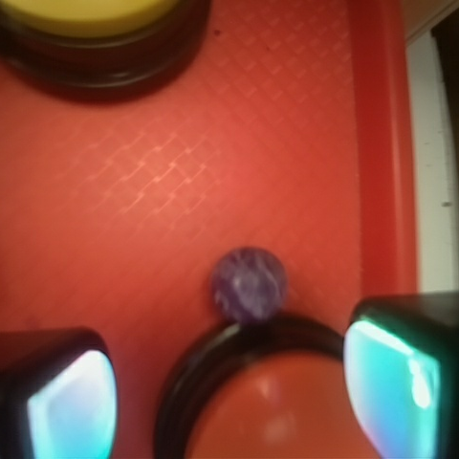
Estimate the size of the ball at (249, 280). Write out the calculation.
True span: about 2.4 cm
Edge pixels: (249, 247), (249, 323)
Span in pixels = 323 - 247 = 76 px
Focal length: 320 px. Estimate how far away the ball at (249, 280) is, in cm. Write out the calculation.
Depth = focal length * true span / span in pixels = 320 * 2.4 / 76 = 10.1 cm
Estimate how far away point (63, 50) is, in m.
0.097
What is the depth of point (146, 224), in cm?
11.8
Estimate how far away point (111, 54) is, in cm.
10.4
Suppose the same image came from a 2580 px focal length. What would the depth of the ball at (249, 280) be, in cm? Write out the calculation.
Depth = focal length * true span / span in pixels = 2580 * 2.4 / 76 = 81.5 cm
